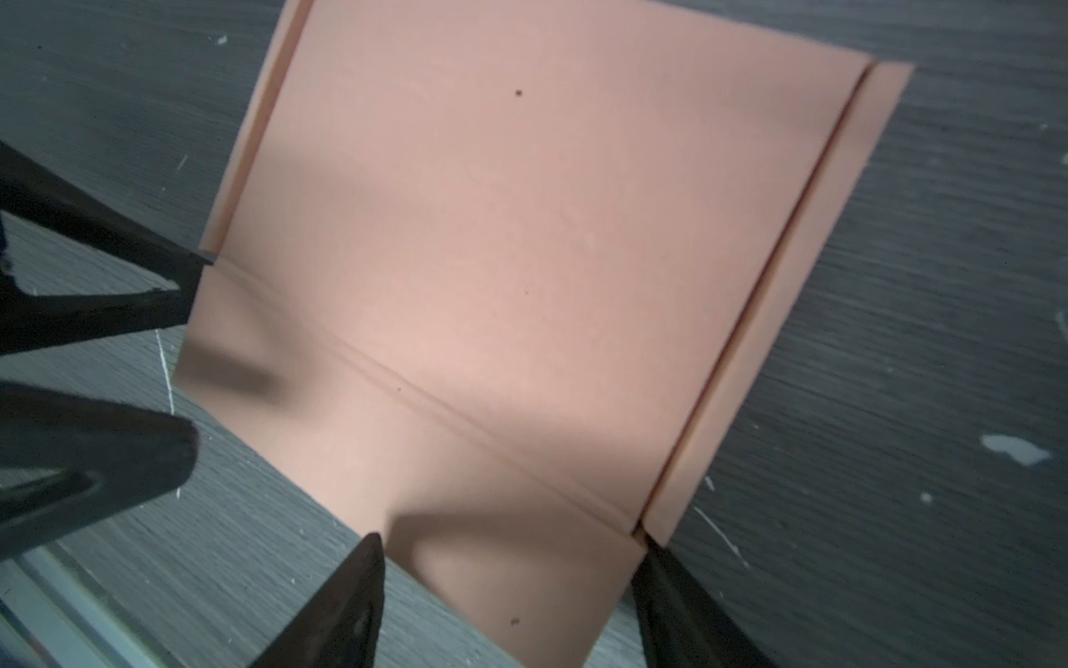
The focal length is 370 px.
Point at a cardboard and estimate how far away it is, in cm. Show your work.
Position in the image: (532, 196)
Opposite edges: (245, 123), (750, 383)
Size in the image = sqrt((750 - 245)^2 + (383 - 123)^2) = 568 px
Real size ≈ 15.3 cm
Distance from the camera = focal length * real size / size in the image = 370 * 15.3 / 568 = 10.0 cm
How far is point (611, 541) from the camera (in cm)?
8.3
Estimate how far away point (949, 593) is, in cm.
9.6
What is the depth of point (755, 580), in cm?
10.9
